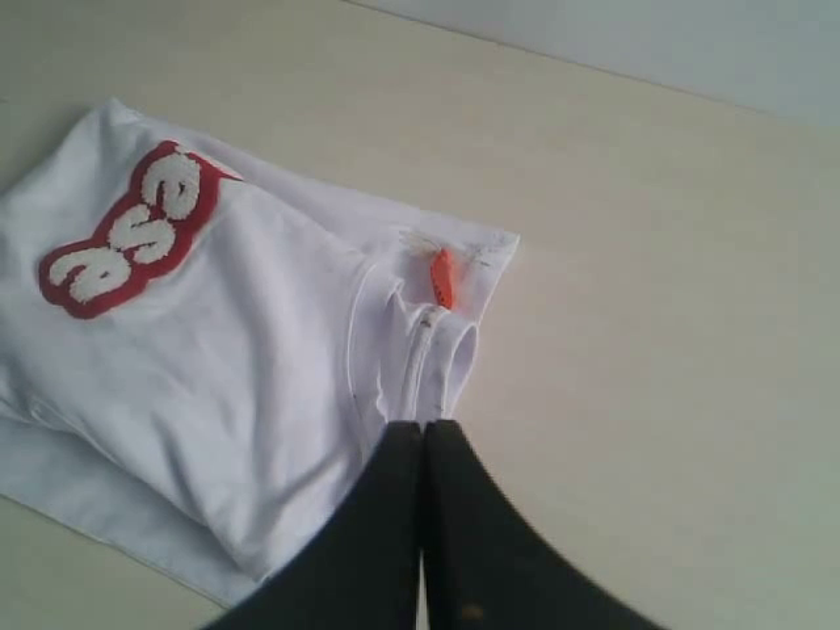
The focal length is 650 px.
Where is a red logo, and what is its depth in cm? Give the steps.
Location: (145, 236)
Endpoints: (65, 307), (209, 162)
Apparent span = √((209 − 65)² + (307 − 162)²) = 204 px
Real span ≈ 11.9 cm
Depth = focal length × real span / apparent span = 650 × 11.9 / 204 = 37.9 cm
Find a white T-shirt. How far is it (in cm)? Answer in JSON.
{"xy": [231, 337], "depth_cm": 36.0}
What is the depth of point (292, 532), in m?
0.30
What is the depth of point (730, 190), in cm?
46.7
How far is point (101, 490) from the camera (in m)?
0.33
